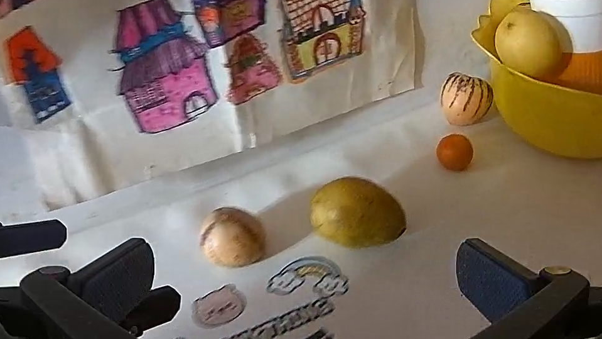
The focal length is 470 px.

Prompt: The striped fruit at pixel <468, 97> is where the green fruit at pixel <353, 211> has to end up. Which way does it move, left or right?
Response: right

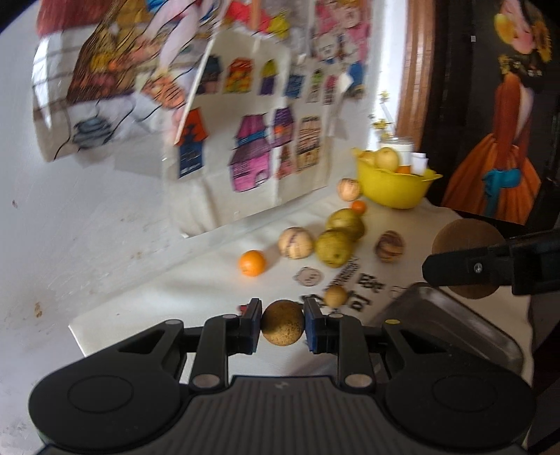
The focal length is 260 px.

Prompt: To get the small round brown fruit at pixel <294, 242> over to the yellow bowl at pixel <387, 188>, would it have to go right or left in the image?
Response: right

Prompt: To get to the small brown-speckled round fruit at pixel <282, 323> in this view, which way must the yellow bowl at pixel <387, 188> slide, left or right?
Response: left

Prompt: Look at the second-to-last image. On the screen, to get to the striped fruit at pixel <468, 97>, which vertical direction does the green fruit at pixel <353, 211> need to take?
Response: up

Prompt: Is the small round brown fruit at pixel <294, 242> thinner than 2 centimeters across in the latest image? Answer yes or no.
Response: no

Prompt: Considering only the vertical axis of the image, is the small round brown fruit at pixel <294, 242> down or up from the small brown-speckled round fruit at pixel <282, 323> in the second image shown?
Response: up

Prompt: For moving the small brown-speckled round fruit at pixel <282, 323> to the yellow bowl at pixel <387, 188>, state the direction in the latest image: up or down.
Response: up

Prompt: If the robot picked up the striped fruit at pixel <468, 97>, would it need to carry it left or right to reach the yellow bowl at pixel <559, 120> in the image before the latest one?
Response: right

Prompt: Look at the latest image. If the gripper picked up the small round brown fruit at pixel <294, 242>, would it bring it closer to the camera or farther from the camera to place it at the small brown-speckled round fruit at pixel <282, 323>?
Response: closer

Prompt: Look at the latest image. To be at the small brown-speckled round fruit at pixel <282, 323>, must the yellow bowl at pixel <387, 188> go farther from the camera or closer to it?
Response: closer

